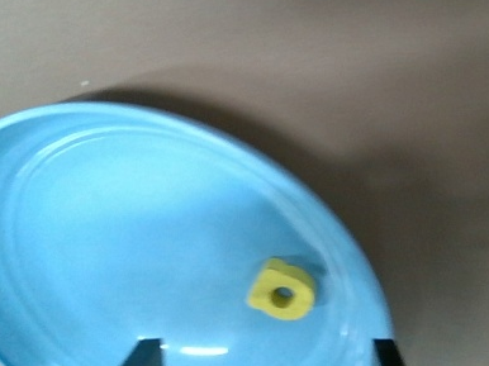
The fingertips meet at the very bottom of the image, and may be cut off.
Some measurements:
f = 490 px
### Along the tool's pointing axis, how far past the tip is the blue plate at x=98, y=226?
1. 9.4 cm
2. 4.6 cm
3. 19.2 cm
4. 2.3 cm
2

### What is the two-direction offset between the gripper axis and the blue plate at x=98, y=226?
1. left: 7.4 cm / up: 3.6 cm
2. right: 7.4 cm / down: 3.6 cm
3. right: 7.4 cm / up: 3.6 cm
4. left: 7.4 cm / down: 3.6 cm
1

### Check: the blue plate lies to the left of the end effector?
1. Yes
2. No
1

